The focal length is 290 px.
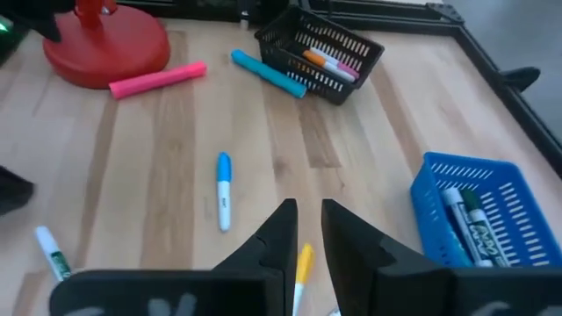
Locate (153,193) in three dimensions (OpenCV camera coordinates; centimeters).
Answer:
(-13.1, 3.4, 28.8)

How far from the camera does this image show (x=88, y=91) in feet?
1.13

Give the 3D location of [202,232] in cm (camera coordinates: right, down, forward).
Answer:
(-7.7, 6.9, 27.5)

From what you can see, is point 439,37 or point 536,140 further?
point 439,37

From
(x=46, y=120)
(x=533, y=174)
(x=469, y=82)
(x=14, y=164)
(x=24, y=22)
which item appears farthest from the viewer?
(x=469, y=82)

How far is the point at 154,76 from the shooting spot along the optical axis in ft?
1.16

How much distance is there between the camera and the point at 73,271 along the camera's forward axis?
0.24 metres

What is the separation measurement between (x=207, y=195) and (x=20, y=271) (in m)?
0.16

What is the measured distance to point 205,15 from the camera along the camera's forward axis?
454 mm

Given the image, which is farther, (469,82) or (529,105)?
(469,82)

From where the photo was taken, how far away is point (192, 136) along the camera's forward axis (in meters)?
0.33

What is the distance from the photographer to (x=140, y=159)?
12.04 inches

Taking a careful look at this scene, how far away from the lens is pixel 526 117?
43.8 cm

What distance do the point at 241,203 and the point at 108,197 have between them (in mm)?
129

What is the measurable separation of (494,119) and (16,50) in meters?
0.68

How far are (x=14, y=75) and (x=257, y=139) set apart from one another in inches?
11.80

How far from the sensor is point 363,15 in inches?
20.50
